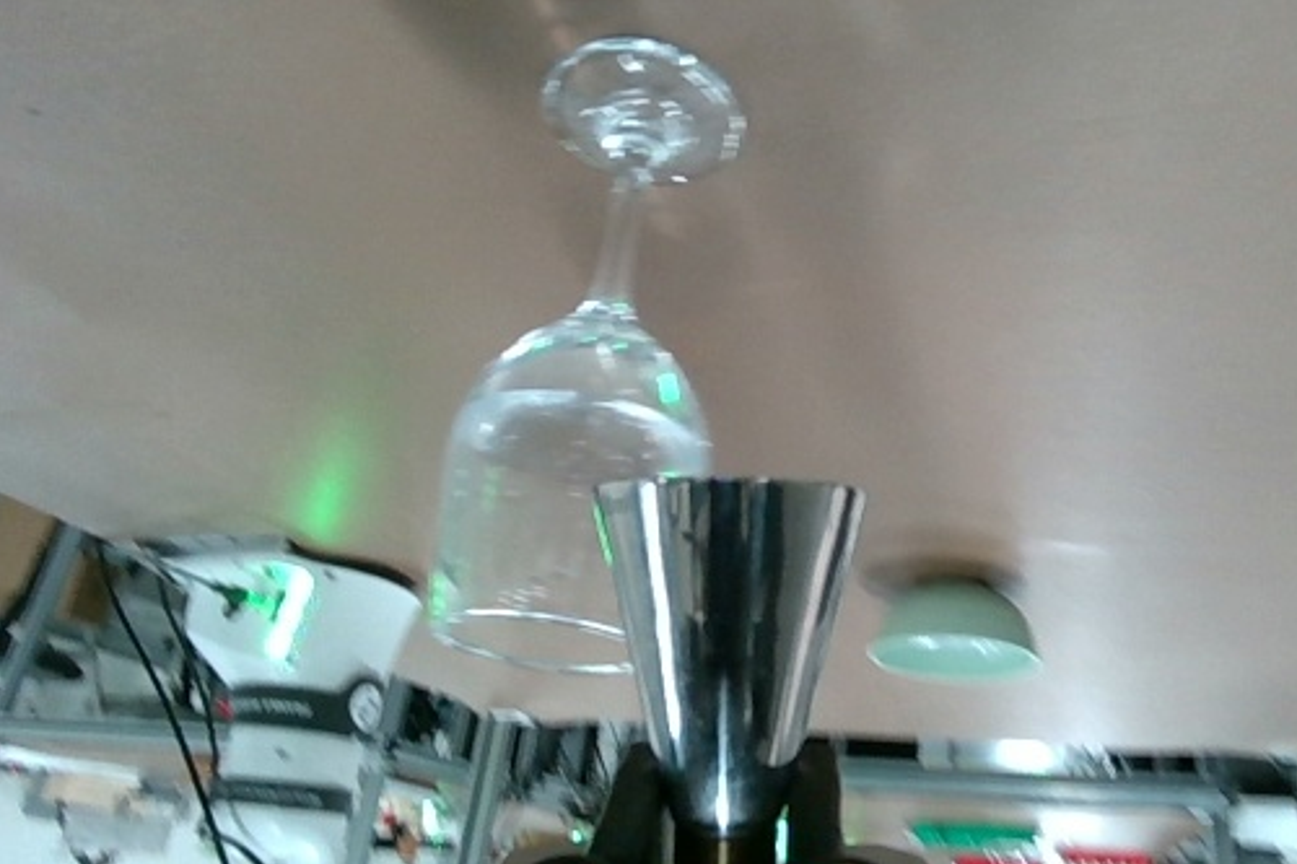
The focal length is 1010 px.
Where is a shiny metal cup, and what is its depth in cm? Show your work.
Pixel: (727, 566)
Edges: (720, 834), (730, 481)
Apparent size = √((730 − 720)² + (834 − 481)²) = 353 px
Physical size ≈ 5.0 cm
Depth = focal length × physical size / apparent size = 1010 × 5.0 / 353 = 14.3 cm
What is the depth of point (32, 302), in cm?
51.6
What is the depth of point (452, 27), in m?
0.33
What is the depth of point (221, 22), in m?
0.34
